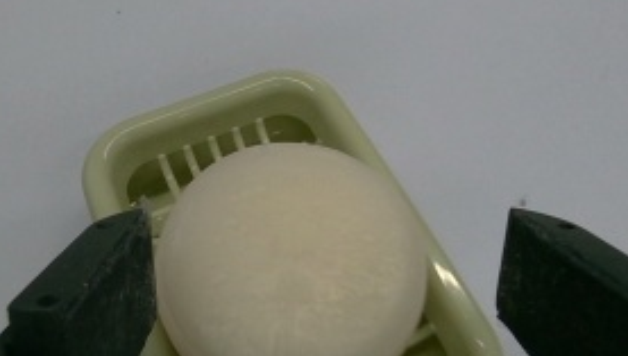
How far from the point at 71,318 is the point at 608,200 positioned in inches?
7.42

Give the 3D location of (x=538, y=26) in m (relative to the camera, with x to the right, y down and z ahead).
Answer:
(0.099, -0.067, 0.231)

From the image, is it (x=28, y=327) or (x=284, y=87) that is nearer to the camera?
(x=28, y=327)

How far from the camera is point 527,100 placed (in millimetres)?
209

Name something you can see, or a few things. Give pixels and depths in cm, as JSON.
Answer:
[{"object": "pale green slatted soap dish", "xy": [123, 155], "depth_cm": 14.7}, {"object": "round cream soap bar", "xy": [291, 273], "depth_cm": 11.3}]

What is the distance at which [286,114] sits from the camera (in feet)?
0.546

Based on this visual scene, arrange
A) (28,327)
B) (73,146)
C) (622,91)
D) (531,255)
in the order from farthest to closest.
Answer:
(622,91), (73,146), (531,255), (28,327)

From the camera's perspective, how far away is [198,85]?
199 millimetres

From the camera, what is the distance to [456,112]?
20.3cm

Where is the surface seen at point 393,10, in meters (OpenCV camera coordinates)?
(0.035, -0.075, 0.230)

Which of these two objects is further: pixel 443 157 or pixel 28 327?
pixel 443 157

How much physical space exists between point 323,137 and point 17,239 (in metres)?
0.110

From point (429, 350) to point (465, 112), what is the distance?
0.343 ft

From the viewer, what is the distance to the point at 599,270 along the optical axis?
7.6 centimetres

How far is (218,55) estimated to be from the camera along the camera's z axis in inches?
8.18

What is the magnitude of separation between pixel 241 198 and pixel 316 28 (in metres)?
0.122

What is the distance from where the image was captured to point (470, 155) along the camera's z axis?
193 millimetres

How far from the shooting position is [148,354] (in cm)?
11.6
